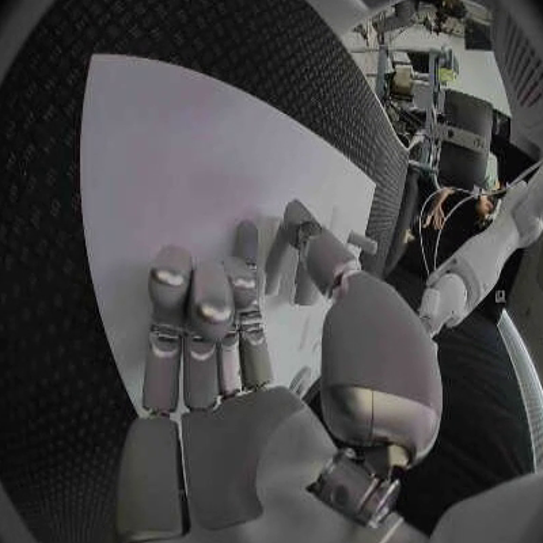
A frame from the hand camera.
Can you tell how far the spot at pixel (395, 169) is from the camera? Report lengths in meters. The camera is 0.412 m from the spot at pixel (395, 169).
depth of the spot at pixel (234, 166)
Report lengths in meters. Close to 0.111 m.
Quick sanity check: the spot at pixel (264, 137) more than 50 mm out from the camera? yes
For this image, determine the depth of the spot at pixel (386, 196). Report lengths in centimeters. 40.0 cm, roughly.
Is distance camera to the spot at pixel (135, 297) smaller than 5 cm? no
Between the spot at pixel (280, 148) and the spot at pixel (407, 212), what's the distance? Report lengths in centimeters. About 146.1 cm, straight-line.
